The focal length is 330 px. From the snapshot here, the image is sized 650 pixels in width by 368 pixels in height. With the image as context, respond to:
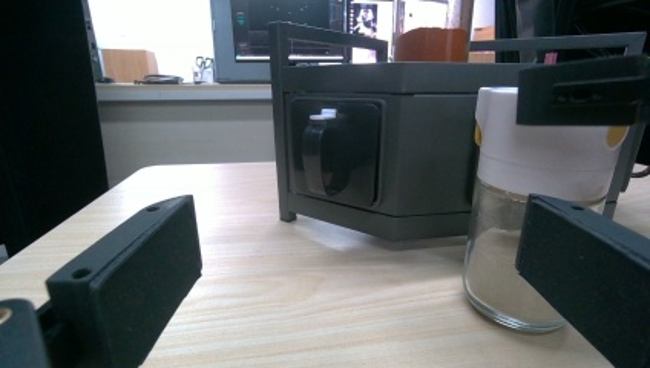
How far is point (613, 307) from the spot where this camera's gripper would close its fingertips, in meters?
0.07

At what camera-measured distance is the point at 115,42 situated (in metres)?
3.53

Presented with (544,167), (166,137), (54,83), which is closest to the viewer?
(544,167)

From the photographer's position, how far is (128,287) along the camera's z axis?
6.1 centimetres

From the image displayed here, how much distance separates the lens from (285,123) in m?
0.25

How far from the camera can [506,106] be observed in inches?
5.70

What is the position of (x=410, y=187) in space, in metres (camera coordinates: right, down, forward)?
(0.055, 0.003, 0.211)

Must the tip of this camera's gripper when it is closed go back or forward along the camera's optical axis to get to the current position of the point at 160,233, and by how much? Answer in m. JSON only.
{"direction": "back", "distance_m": 0.040}

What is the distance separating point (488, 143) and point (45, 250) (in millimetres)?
290

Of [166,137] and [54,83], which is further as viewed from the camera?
[166,137]

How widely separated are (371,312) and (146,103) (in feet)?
5.24

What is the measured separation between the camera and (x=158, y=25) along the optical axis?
3478 millimetres

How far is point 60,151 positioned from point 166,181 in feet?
3.52

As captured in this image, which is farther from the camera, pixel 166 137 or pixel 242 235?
pixel 166 137

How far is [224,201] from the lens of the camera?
32.5 centimetres

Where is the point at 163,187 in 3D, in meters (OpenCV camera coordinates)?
(-0.180, 0.004, 0.372)

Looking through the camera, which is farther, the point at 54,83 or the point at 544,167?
the point at 54,83

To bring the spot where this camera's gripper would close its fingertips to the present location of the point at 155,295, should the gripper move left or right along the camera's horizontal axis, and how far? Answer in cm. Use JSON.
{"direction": "left", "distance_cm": 4.6}

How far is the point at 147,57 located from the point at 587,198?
13.783ft

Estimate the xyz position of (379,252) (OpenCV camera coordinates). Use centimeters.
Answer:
(3.8, 4.7, 22.9)

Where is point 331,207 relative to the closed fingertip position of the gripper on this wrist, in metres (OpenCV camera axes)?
(-0.005, 0.011, 0.130)

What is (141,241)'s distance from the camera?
67mm

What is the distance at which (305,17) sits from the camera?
5.902 ft

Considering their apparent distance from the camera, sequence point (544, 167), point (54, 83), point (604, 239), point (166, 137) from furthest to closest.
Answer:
point (166, 137), point (54, 83), point (544, 167), point (604, 239)

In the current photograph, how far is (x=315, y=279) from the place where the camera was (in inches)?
7.72

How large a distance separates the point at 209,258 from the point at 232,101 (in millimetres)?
1428

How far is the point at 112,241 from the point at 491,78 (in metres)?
0.22
